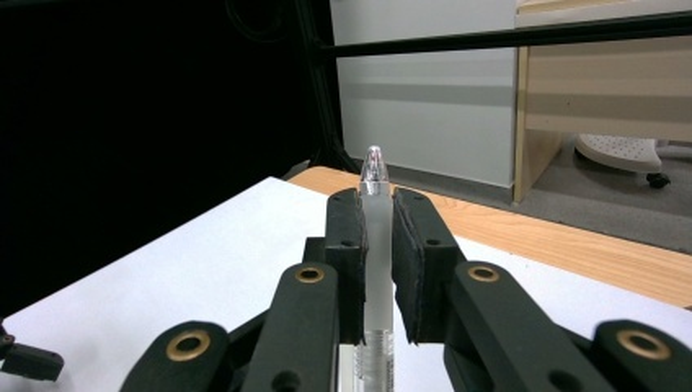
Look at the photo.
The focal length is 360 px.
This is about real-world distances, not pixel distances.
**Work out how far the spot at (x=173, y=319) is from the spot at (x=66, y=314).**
Approx. 5.6 inches.

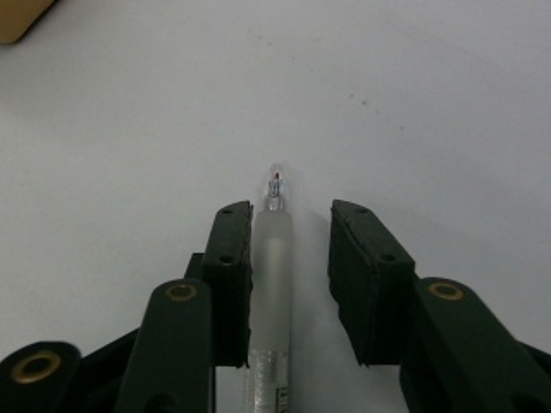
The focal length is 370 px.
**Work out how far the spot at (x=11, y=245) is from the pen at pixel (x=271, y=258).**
Approx. 3.5 inches.

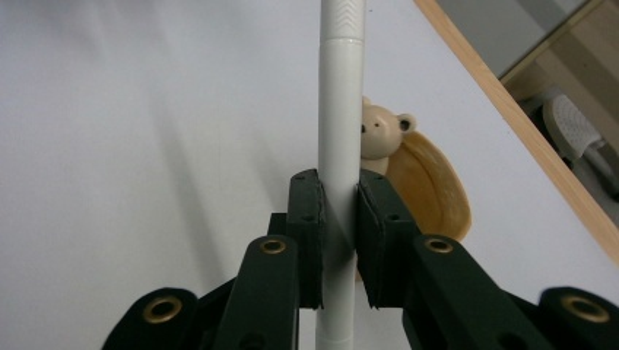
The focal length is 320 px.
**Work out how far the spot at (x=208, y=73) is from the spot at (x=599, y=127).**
Approx. 57.0 inches.

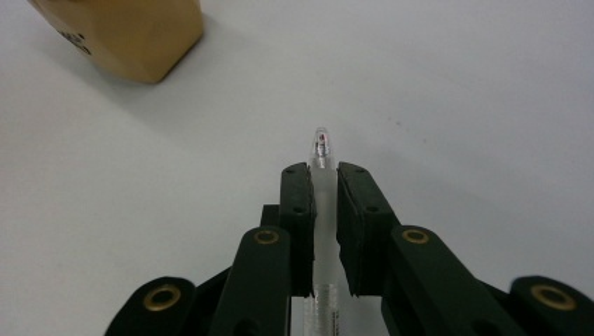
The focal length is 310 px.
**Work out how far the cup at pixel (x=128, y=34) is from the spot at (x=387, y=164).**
Approx. 5.4 inches.

